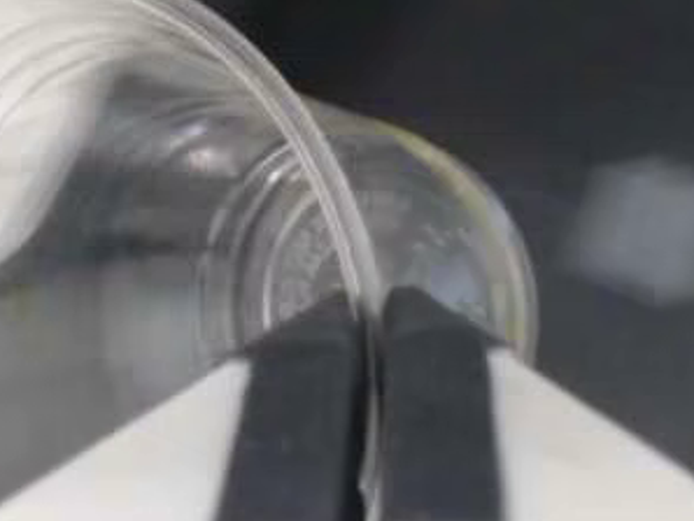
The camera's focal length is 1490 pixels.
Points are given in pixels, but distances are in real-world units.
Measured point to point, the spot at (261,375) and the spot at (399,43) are 6.9in apart.
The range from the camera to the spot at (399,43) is 10.4in.
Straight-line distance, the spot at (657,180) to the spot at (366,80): 2.3in.
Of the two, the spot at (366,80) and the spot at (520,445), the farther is the spot at (366,80).
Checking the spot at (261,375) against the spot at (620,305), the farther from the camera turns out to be the spot at (620,305).
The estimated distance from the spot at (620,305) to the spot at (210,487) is 6.5in.
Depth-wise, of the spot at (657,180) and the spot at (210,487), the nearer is the spot at (210,487).
